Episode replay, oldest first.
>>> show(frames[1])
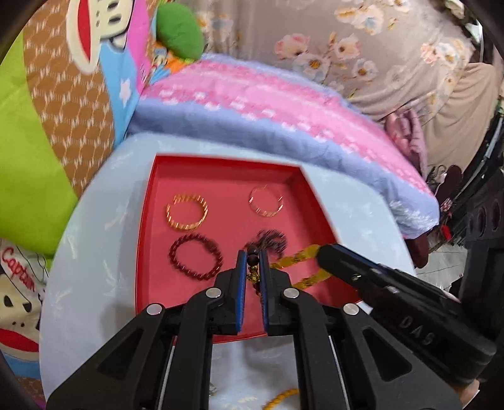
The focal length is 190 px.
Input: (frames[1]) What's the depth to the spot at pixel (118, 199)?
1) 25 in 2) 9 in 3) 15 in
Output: 2)
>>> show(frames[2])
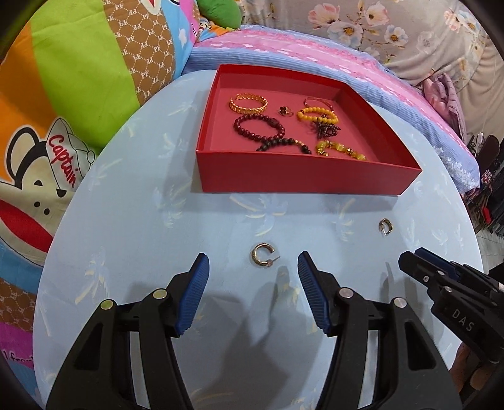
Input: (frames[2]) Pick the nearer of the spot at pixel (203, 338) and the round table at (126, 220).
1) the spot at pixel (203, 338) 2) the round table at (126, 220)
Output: 1)
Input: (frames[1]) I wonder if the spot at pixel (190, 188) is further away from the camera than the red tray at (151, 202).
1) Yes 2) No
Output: 1)
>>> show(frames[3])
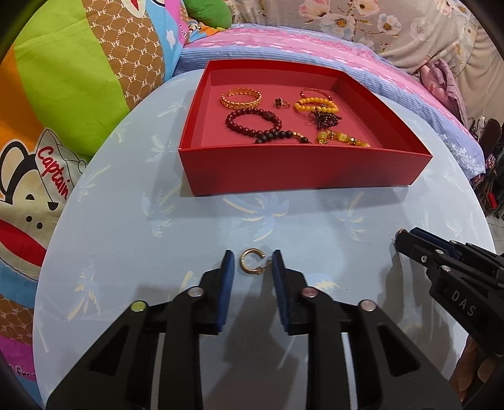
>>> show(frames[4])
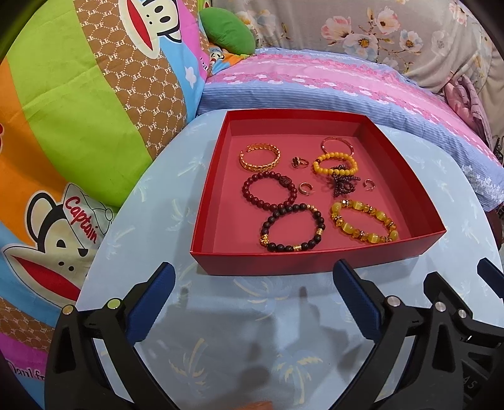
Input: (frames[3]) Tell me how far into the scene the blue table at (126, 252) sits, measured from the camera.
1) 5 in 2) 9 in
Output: 1)
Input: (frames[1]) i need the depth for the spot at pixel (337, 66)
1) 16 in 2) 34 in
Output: 2)
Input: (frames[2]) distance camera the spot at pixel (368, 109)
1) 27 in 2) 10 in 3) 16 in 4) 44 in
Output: 2)
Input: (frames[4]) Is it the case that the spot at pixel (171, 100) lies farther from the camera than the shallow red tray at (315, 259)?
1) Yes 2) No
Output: 1)
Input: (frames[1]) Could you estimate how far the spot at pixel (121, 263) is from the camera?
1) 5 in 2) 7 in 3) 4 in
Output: 2)
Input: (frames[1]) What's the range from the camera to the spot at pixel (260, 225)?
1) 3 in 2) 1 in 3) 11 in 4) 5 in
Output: 3)
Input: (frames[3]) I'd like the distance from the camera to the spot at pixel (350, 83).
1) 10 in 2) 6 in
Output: 1)
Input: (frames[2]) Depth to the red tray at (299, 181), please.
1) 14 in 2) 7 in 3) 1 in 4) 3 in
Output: 2)
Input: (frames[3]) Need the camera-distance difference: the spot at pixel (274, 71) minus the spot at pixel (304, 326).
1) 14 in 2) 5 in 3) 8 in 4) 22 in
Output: 3)
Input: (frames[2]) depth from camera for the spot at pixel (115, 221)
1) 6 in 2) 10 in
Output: 1)
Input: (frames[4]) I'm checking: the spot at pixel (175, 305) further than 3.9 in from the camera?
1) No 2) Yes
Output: 2)
